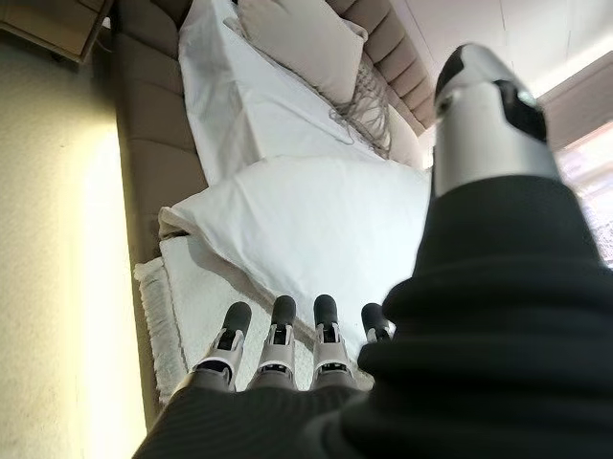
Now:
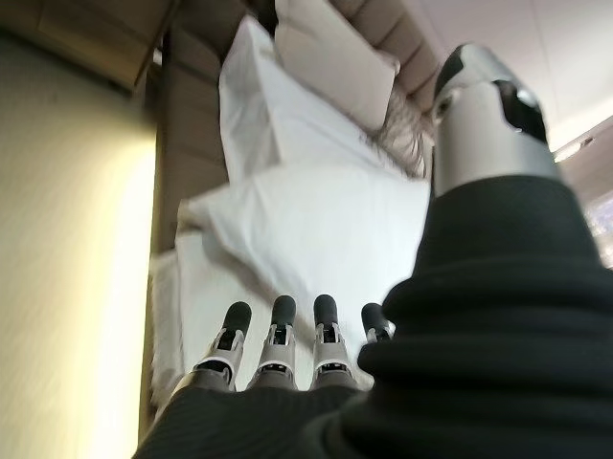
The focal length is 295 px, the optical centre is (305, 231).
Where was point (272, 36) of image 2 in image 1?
[235, 3]
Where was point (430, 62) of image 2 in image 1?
[397, 30]
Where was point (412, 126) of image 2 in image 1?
[379, 99]
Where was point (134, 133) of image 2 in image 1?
[88, 113]
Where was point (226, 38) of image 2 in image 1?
[182, 2]
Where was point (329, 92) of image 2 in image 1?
[297, 66]
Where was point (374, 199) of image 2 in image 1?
[353, 191]
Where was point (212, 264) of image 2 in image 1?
[201, 267]
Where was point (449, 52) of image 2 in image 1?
[414, 18]
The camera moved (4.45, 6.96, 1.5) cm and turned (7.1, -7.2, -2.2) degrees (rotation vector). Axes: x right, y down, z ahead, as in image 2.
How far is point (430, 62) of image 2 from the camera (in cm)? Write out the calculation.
Same point in image 1: (397, 30)
Lens distortion: small
Without the rotation = (397, 30) rotated by (-7.1, 7.2, 2.2) degrees = (438, 76)
Shift in y = 76 - 62 = 14 px
Pixels from centre = 76 - 231 = -155 px
Depth = (focal length · move down - pixels from centre · move ahead) / shift = (295 · 6.96 - (-155) · 1.5) / 14 = (2053.2 - (-232.5)) / 14 = 2285.7 / 14 = 163.3 cm
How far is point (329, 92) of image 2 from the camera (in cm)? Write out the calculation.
Same point in image 1: (297, 66)
Lens distortion: small
Without the rotation = (297, 66) rotated by (-7.1, 7.2, 2.2) degrees = (339, 111)
Shift in y = 111 - 92 = 19 px
Pixels from centre = 111 - 231 = -120 px
Depth = (focal length · move down - pixels from centre · move ahead) / shift = (295 · 6.96 - (-120) · 1.5) / 19 = (2053.2 - (-180)) / 19 = 2233.2 / 19 = 117.5 cm
